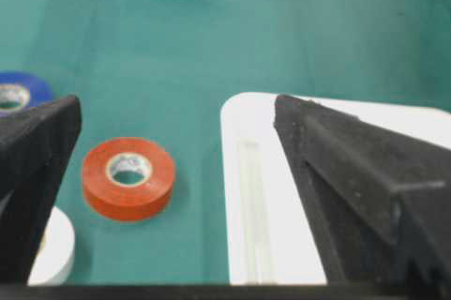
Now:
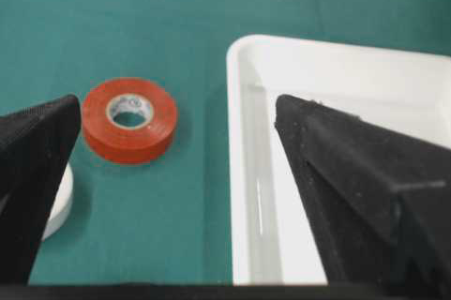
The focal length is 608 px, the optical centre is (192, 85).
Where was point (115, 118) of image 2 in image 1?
[115, 176]
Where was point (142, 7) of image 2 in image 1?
[139, 70]
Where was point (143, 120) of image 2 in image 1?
[142, 178]
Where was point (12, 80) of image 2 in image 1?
hidden
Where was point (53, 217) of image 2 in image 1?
[55, 274]
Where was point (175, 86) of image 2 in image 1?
[172, 145]
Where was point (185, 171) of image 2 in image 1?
[183, 226]
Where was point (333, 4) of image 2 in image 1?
[322, 63]
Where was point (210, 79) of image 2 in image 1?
[206, 137]
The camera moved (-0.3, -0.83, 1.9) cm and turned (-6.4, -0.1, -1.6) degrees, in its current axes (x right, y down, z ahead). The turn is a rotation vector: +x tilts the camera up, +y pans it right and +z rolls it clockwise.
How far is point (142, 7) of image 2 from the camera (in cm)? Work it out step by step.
In image 1: (139, 70)
Lens distortion: small
Corrected for the turn = (139, 70) rotated by (6.4, 0.1, 1.6) degrees = (141, 0)
Disparity in y = 0 - 7 = -7 px, too small to triangulate
Estimated depth ~ 57.8 cm
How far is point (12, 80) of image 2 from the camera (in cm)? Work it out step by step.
In image 1: hidden, so can't triangulate
Estimated depth ~ 49.1 cm
